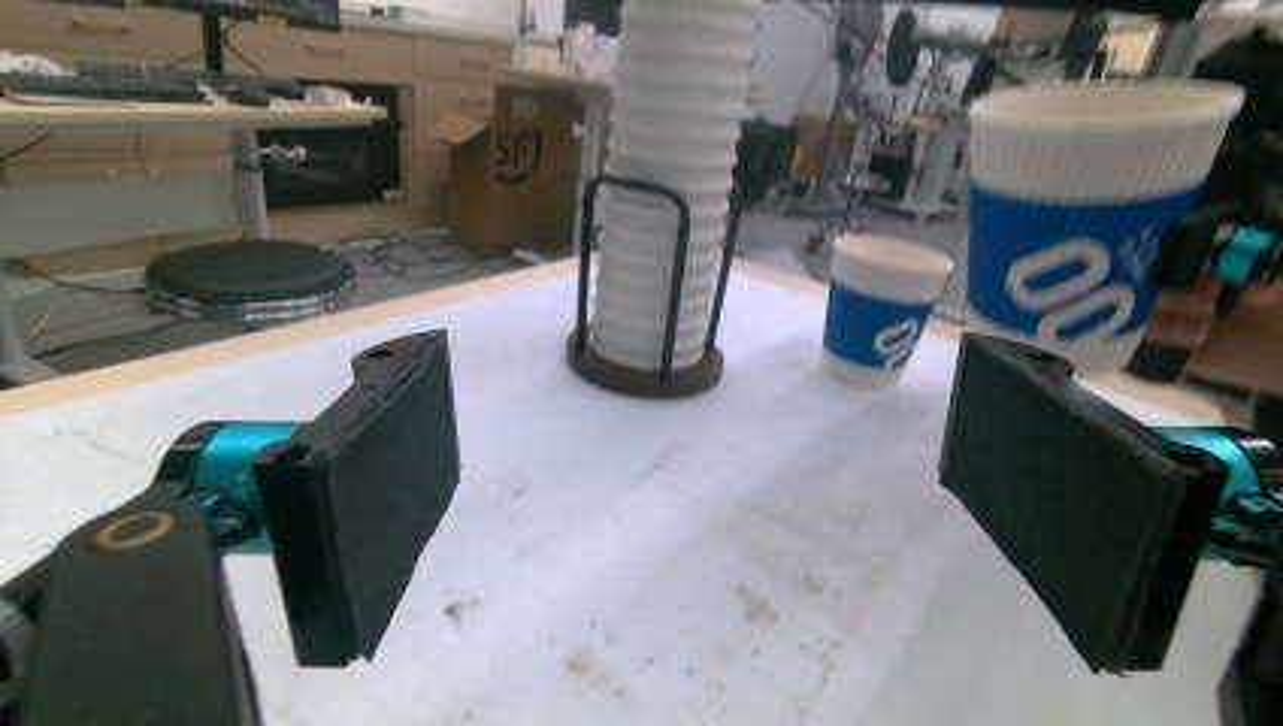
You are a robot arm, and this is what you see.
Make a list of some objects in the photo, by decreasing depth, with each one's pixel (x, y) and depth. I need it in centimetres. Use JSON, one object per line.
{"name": "cardboard box", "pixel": [812, 131], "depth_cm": 462.6}
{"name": "wooden drawer cabinet", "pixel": [434, 98], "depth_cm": 280.8}
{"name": "wooden drawer cabinet", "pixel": [443, 58], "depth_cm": 277.6}
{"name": "cardboard box", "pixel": [512, 173], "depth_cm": 266.8}
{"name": "white desk", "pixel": [534, 65], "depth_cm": 255.2}
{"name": "wooden drawer cabinet", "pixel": [358, 55], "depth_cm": 251.9}
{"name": "black keyboard", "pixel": [267, 86], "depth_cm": 150.1}
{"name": "white desk", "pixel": [34, 219], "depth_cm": 142.0}
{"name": "black keyboard", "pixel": [43, 95], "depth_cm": 113.1}
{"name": "black round stool", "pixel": [252, 279], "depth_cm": 107.4}
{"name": "blue and white paper cup", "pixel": [885, 291], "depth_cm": 42.4}
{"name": "black metal cup holder", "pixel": [670, 382], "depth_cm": 40.9}
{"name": "stack of white cups", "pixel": [685, 65], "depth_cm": 34.2}
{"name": "white desk", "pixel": [782, 542], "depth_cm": 29.8}
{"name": "blue and white paper cup", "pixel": [1075, 192], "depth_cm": 20.4}

